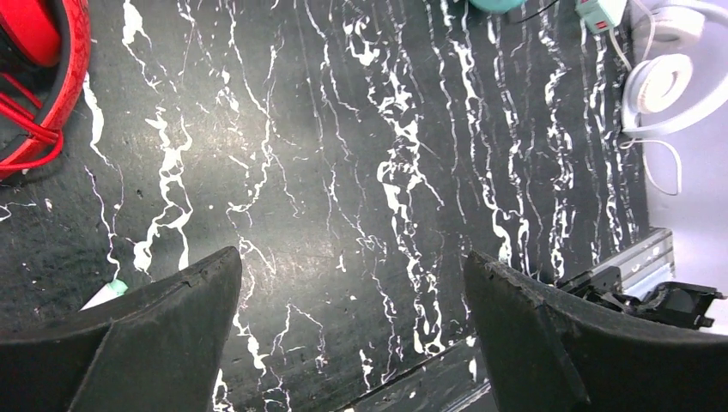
From the camera's point of view, is point column 57, row 305 or point column 667, row 268 farther away?
Point column 667, row 268.

Give the depth of point column 216, row 146 relative to the camera. Answer in centimeters. Round it.
Around 28 cm.

Report the depth value at point column 387, row 47. Answer in centimeters. Round it.
Around 36 cm.

distance camera point column 302, row 377
Answer in centimeters. Round it.
Around 33 cm.

So how far away from us is point column 313, row 302 in this picture, in centimeters? Round it.
Around 33 cm.

Find the distance between point column 370, row 283 and the camera. Answer in centimeters. Round it.
Around 36 cm.

For the log: distance between point column 387, row 47 and point column 57, row 305, in centimeters? Round it.
Around 34 cm.

